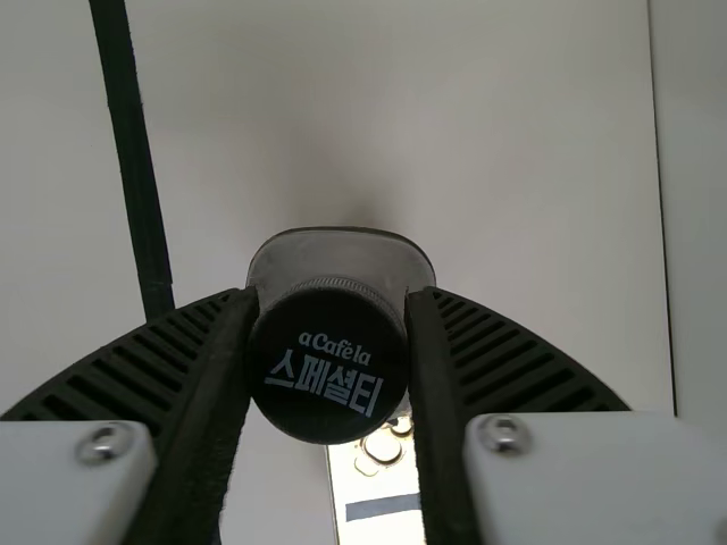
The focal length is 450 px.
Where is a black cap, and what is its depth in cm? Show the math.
Position in the image: (329, 366)
Opposite edges: (327, 278), (327, 443)
Size in the image = 443 - 278 = 165 px
True size ~ 3.7 cm
Distance = focal length * true size / size in the image = 450 * 3.7 / 165 = 10.1 cm
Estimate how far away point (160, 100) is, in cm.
25.5
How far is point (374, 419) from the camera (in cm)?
9.9
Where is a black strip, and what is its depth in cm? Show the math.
Position in the image: (125, 118)
Opposite edges: (119, 160), (151, 154)
Size in the image = sqrt((151 - 119)**2 + (160 - 154)**2) = 33 px
True size ~ 1.9 cm
Distance = focal length * true size / size in the image = 450 * 1.9 / 33 = 25.9 cm
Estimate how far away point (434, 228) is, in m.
0.268
